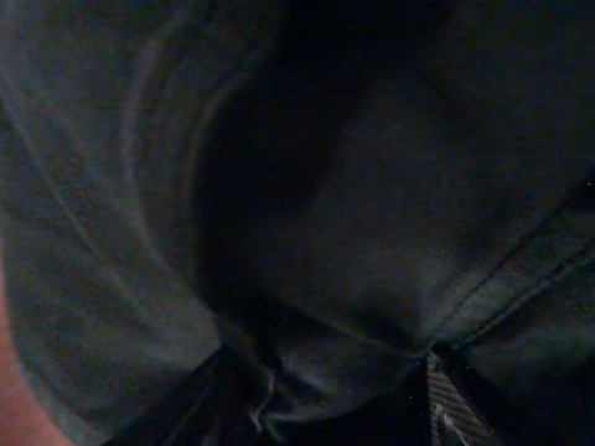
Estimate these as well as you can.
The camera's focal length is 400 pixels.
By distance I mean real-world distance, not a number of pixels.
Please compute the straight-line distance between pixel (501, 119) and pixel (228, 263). Just about 0.068 m.
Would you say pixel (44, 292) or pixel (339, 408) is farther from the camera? Looks like pixel (44, 292).
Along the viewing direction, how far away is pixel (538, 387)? It's 0.098 m away.
